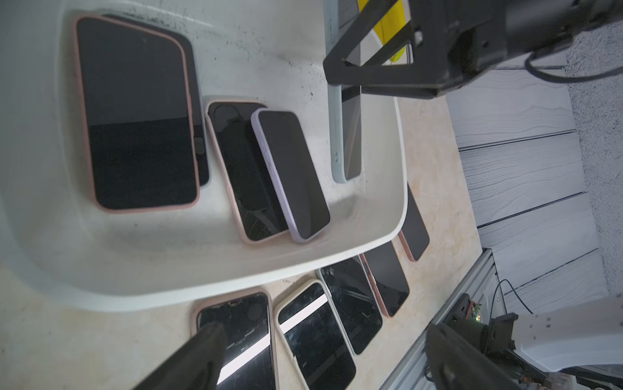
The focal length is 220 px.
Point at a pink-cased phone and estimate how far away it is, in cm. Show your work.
Position in the image: (87, 15)
Endpoints: (126, 22), (147, 211)
Size in the image = √((147 - 126)² + (211 - 22)²) = 190 px
True size ≈ 15.4 cm
Distance from the camera = focal length · true size / size in the image = 220 · 15.4 / 190 = 17.8 cm
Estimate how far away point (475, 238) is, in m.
0.599
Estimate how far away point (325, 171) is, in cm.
31.6
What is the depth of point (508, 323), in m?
0.383
